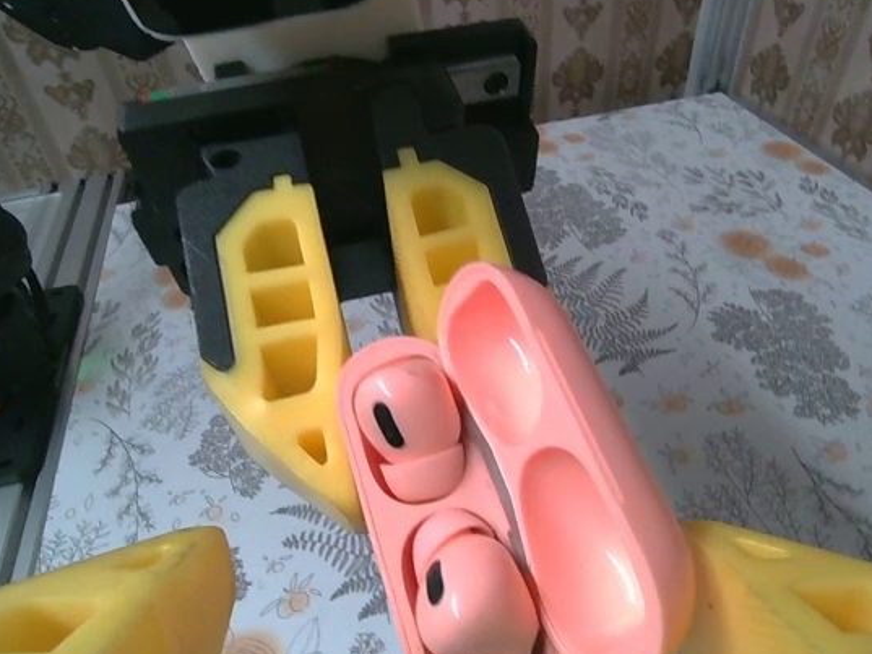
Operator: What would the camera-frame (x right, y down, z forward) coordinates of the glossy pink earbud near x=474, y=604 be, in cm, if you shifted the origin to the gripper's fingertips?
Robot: [0.3, 0.0, -1.7]
